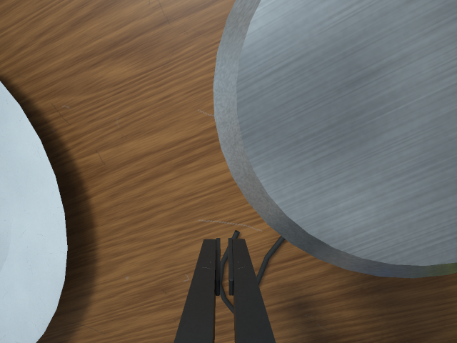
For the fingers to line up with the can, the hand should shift 16mm right.
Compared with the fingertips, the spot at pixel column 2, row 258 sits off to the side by 154mm left.
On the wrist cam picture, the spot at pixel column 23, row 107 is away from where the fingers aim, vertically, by 23mm up.
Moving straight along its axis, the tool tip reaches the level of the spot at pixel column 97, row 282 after 61mm.
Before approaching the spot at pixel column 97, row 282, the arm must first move 86mm left and 85mm down.
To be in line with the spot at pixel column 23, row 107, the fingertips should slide 126mm left.
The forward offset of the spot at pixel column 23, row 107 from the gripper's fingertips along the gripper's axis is 102mm.
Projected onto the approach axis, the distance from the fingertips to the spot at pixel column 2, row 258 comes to 73mm.
